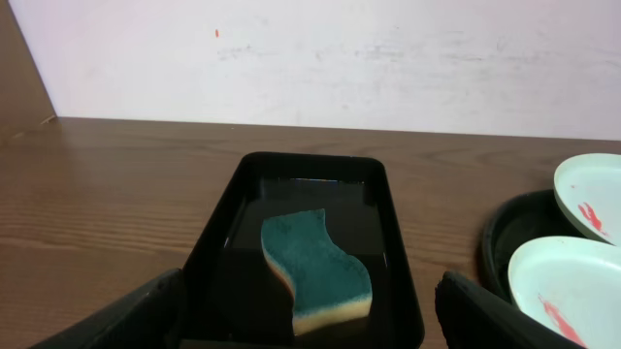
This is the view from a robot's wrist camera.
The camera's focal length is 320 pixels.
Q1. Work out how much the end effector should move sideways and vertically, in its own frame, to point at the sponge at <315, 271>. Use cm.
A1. right 0.3 cm, down 12.2 cm

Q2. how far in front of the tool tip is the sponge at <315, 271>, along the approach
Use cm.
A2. approximately 13.6 cm

